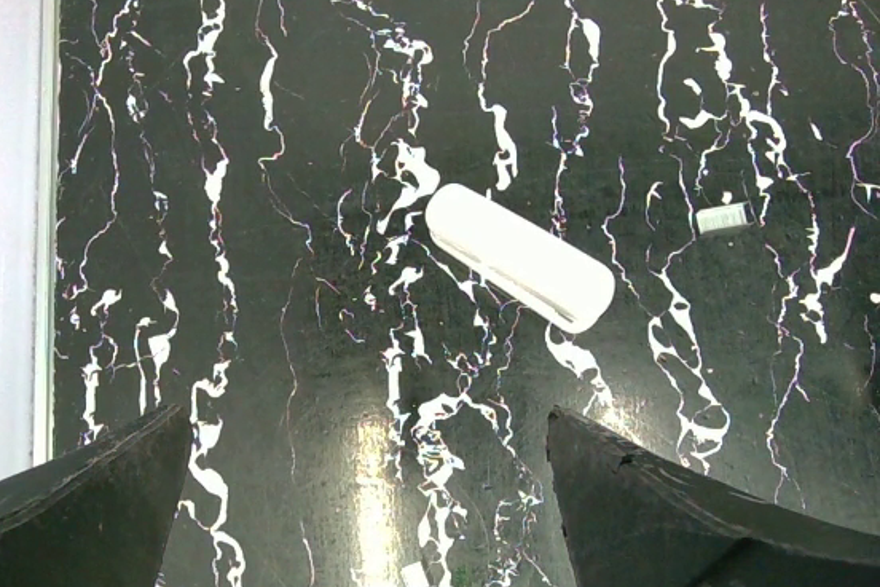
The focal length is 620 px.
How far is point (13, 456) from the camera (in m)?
0.384
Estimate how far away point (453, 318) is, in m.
0.358
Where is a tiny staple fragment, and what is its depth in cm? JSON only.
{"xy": [721, 219], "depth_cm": 33.9}
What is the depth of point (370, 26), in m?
0.387
